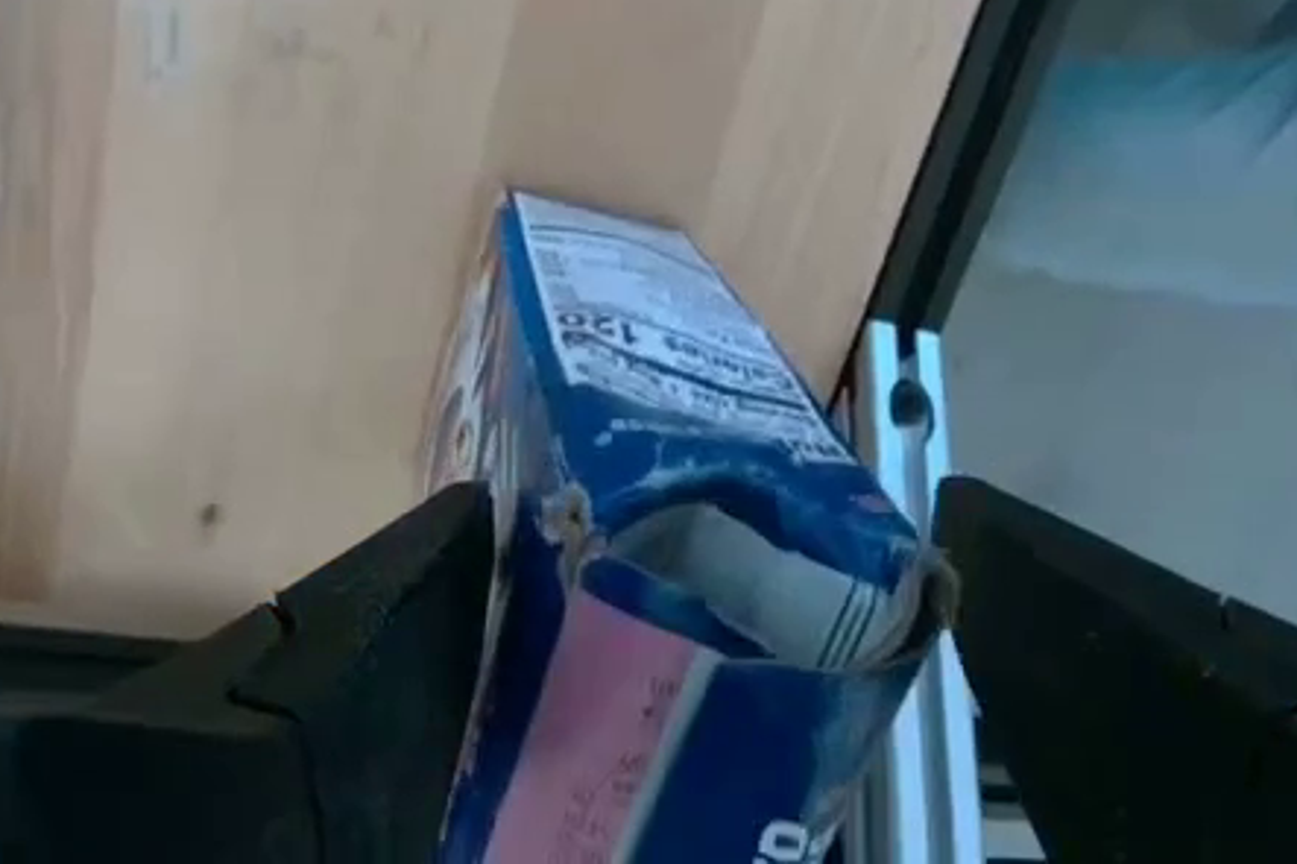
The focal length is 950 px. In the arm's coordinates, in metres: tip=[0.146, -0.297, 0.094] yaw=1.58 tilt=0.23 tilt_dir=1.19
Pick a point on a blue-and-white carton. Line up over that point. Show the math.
Blue-and-white carton: pixel (712, 610)
Going straight down, the gripper lands at: (707, 512)
Gap right in the picture: about -0.008 m
Gap up in the picture: about 0.010 m (measured in the arm's xy plane; from this camera angle, the point appears below the landing spot)
Picture right, in the arm's axes = (cos(yaw), sin(yaw)) = (cos(1.58), sin(1.58)) = (-0.009, 1.000)
Picture up, in the arm's axes = (-sin(yaw), cos(yaw)) = (-1.000, -0.009)
Move = gap right * picture right + gap up * picture up = -0.008 * (-0.009, 1.000) + 0.010 * (-1.000, -0.009) = (-0.010, -0.008) m
Goal = tip + move = (0.146, -0.297) + (-0.010, -0.008) = (0.136, -0.305) m
Length of the move = sqrt((-0.010)^2 + (-0.008)^2) = 0.013 m
Lined up before the move (within 0.02 m)? 0.013 < 0.02, so yes
